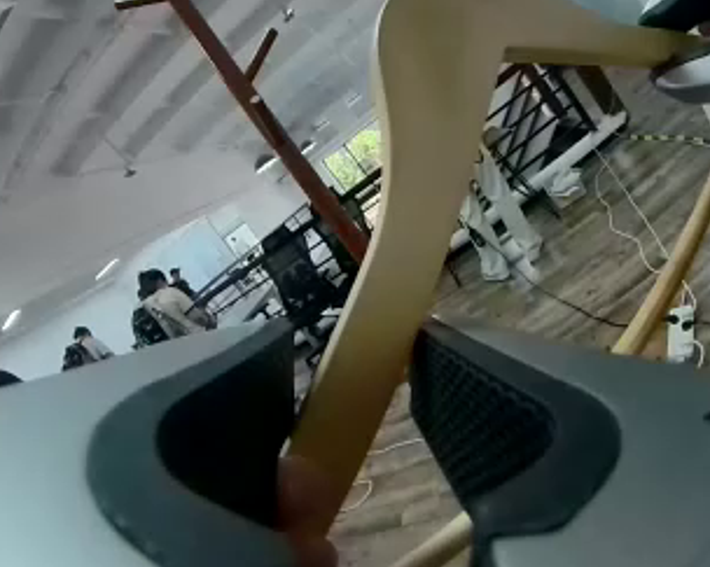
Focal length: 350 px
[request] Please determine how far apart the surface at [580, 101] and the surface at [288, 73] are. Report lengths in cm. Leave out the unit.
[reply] 387.0
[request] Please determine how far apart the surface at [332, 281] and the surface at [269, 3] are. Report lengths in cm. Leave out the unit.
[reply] 335.8
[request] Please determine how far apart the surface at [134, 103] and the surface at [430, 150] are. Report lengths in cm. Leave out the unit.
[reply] 461.7
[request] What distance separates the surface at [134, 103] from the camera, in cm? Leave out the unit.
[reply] 334.2
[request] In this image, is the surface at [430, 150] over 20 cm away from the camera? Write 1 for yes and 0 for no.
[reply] 0
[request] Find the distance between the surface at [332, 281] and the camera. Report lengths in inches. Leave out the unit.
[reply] 126.2
